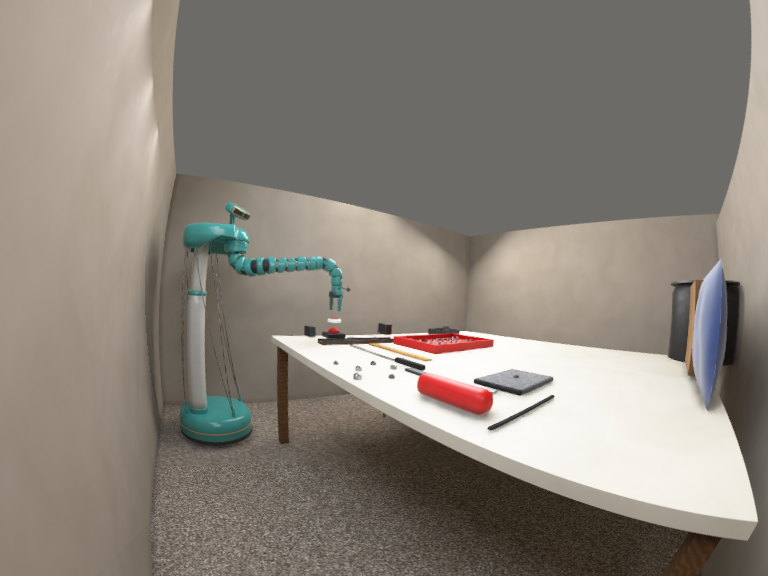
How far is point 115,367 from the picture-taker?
0.760 m

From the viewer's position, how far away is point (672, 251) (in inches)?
78.62

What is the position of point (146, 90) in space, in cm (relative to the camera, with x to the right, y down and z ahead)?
(-80.0, -66.5, 64.6)

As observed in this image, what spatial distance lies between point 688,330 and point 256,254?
335.4 cm

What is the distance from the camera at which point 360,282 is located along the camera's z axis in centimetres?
317.8

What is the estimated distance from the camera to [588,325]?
2752 mm

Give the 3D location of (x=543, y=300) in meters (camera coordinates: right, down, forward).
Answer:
(1.875, 0.147, 3.242)

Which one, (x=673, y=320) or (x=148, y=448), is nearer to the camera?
(x=148, y=448)

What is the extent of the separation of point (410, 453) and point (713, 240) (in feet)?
10.873

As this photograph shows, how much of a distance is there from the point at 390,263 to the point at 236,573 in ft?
10.165

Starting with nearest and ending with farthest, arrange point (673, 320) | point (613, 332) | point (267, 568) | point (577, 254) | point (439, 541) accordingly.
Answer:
point (267, 568)
point (439, 541)
point (673, 320)
point (613, 332)
point (577, 254)

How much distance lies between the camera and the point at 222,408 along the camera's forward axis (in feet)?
5.982

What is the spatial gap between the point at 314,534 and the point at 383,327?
53.58 inches

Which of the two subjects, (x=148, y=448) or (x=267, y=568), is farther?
(x=148, y=448)

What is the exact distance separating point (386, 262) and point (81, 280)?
3.004 meters

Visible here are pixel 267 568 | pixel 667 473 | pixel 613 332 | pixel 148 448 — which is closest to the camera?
pixel 667 473

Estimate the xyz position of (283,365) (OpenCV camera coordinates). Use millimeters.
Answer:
(-651, 502, 1855)

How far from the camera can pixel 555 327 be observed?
308.5cm

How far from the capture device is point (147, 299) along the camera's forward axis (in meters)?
1.468

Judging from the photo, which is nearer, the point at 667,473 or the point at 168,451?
the point at 667,473

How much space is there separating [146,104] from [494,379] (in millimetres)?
1651

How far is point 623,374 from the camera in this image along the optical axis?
111.1cm

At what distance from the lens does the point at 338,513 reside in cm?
117.7
